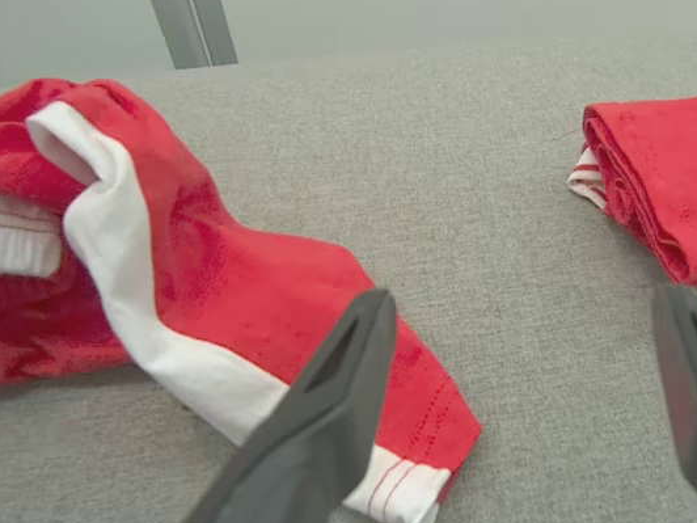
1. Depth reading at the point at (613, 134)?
248 mm
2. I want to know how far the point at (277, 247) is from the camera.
233 mm
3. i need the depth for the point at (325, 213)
306 mm
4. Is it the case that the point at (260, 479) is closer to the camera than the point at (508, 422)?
yes
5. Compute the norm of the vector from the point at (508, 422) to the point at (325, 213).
138 mm
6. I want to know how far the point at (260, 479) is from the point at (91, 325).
189 mm
